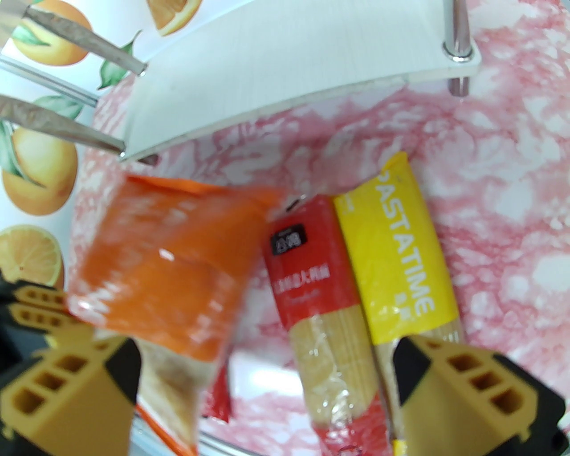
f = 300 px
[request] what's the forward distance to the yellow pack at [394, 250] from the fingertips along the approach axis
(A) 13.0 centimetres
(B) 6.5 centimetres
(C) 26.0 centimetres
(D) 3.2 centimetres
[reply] A
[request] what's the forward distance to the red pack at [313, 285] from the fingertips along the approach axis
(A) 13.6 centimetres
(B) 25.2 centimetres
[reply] A
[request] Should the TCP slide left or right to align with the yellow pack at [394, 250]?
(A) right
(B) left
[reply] A
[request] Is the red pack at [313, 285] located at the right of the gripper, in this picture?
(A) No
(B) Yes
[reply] B
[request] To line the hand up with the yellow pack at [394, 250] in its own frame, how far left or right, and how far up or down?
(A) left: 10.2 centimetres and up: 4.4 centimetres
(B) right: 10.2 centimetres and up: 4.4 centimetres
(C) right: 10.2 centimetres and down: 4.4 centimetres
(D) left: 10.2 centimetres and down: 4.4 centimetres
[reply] C
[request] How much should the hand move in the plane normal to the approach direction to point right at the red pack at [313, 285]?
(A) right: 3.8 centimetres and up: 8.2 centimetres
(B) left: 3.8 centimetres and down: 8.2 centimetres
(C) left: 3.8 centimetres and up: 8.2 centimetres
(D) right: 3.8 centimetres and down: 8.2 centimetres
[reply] D
